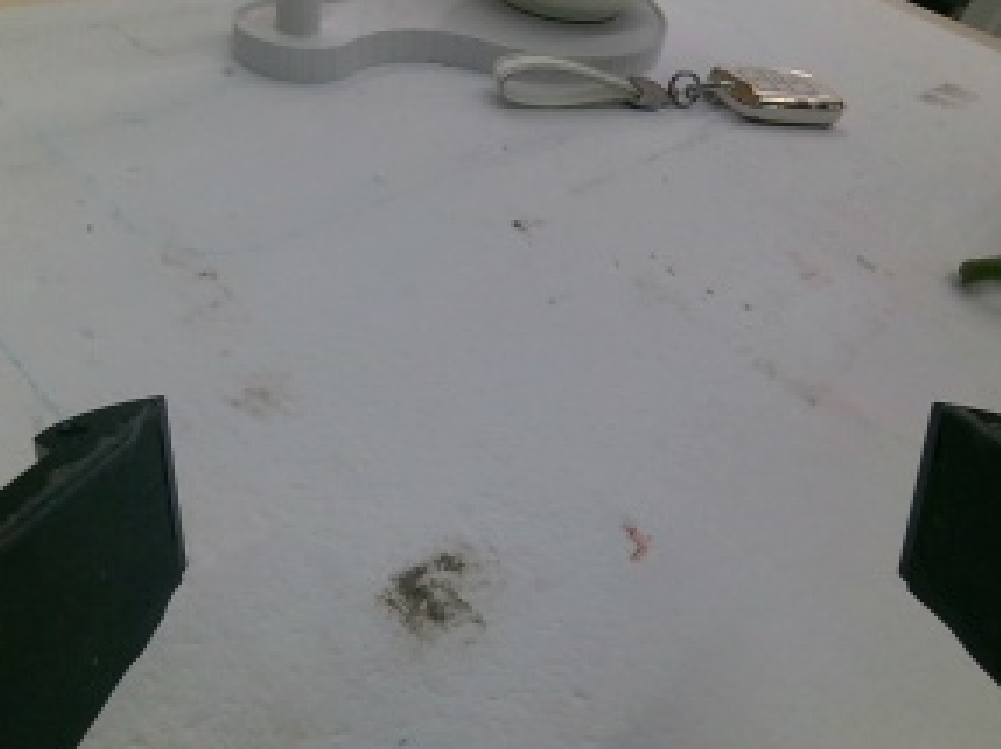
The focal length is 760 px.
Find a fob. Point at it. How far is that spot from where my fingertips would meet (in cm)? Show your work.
Where the fingertips would meet: at (530, 438), depth ~ 11.4 cm
Fob: at (778, 96), depth ~ 38.3 cm
Forward = object depth - fingertip depth = 38.3 - 11.4 = 26.9 cm
Right of the fingertips ~ 14.9 cm
Down from the fingertips ~ -15.5 cm
Straight-line distance = sqrt(forward**2 + right**2 + down**2) = sqrt(26.9**2 + 14.9**2 + (-15.5)**2) = 34.4 cm
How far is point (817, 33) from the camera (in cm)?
51.2
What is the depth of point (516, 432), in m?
0.22
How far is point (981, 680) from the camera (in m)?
0.19
